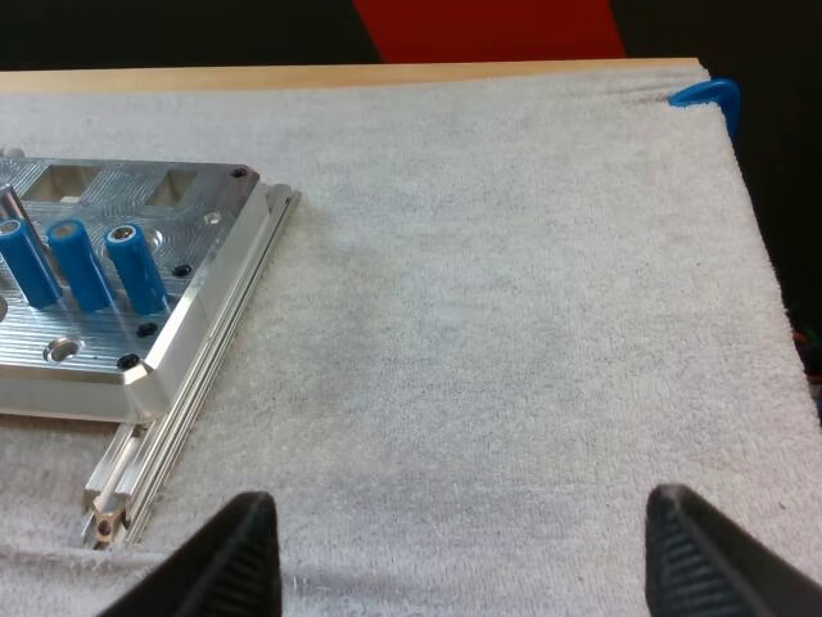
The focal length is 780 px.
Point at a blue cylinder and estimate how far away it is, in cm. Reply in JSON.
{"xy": [21, 251], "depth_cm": 39.3}
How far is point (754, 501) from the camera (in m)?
0.367
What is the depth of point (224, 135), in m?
0.629
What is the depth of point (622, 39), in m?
0.970
